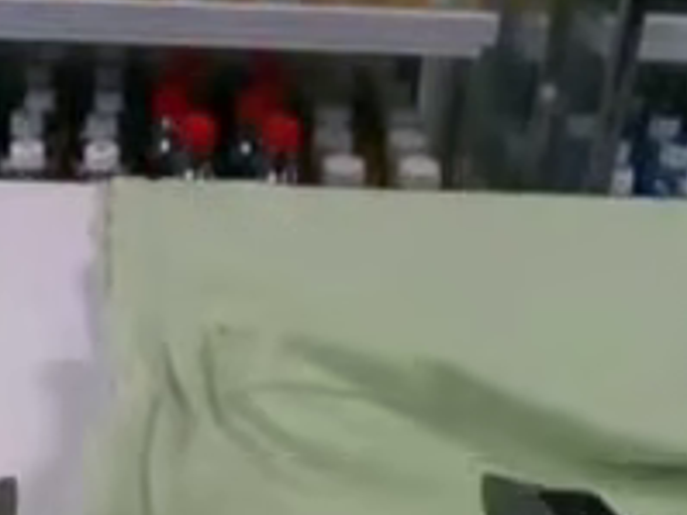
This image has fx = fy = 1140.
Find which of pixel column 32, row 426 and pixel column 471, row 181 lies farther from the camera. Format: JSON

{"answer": "pixel column 471, row 181"}

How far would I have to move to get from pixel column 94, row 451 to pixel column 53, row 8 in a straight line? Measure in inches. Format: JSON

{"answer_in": 26.9}

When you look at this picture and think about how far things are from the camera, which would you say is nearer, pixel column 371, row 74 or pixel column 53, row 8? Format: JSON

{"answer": "pixel column 53, row 8"}

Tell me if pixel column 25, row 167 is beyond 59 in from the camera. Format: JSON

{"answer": false}

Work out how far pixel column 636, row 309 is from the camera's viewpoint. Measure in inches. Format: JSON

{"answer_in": 16.3}

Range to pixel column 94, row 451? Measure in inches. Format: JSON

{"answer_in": 12.2}

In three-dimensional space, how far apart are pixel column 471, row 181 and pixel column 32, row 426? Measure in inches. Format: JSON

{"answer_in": 30.3}

